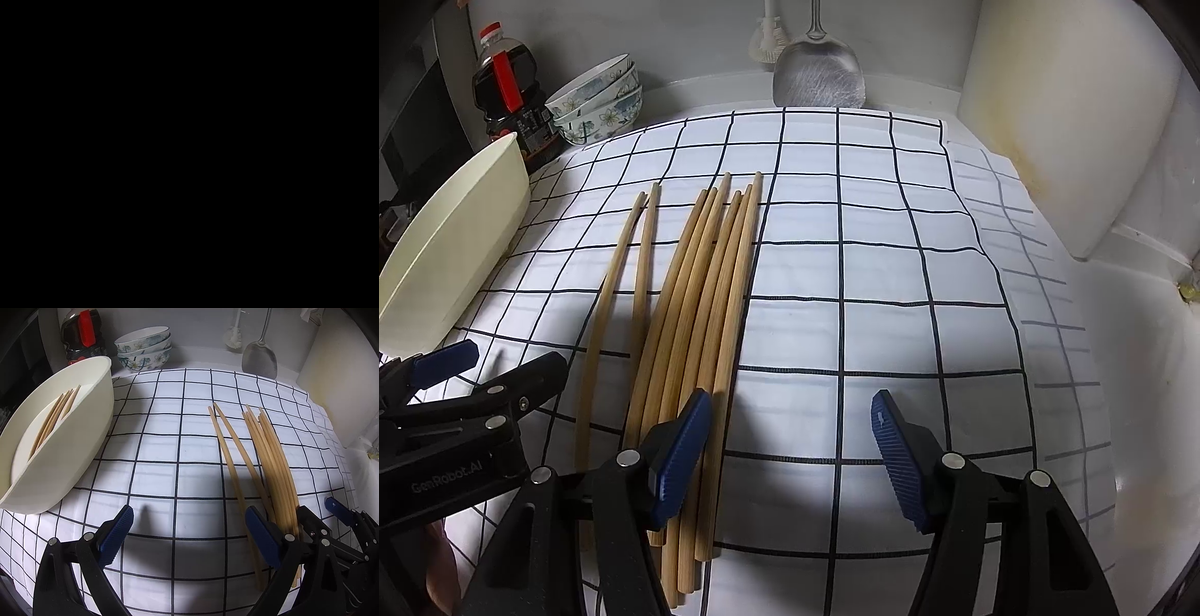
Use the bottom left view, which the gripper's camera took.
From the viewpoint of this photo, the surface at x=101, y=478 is 14.1 cm away.
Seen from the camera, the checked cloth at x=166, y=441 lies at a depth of 16.9 cm.
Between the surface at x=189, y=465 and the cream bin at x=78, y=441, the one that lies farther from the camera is the surface at x=189, y=465.
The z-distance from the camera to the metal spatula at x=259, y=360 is 22.4 cm.
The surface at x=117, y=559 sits 10.2 cm from the camera.
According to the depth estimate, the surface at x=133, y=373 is 24.5 cm from the camera.
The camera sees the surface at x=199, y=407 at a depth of 20.2 cm.
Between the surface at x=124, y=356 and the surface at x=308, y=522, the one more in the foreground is the surface at x=308, y=522.
